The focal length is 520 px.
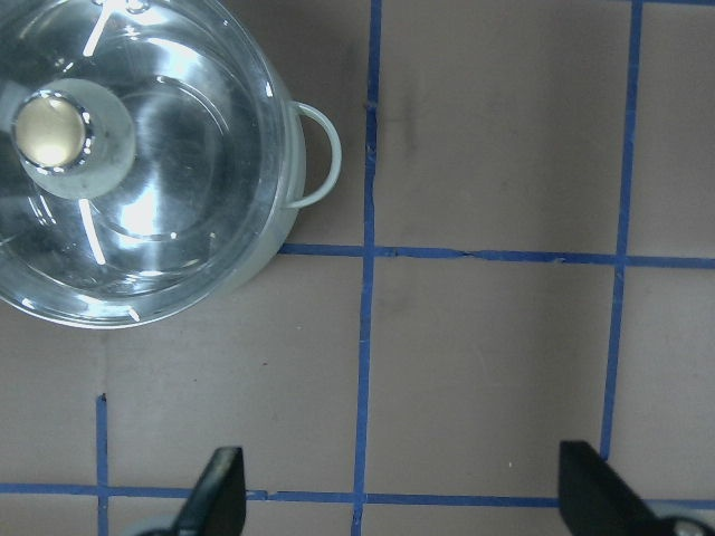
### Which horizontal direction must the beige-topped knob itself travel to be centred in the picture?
Right.

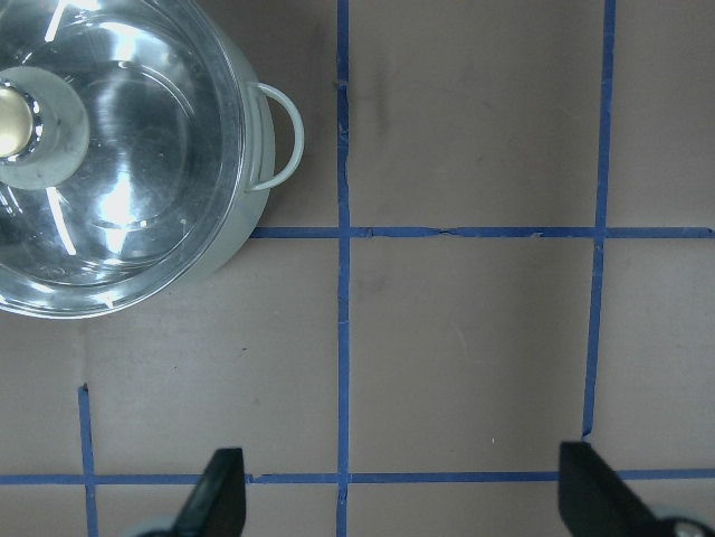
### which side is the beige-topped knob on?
Left.

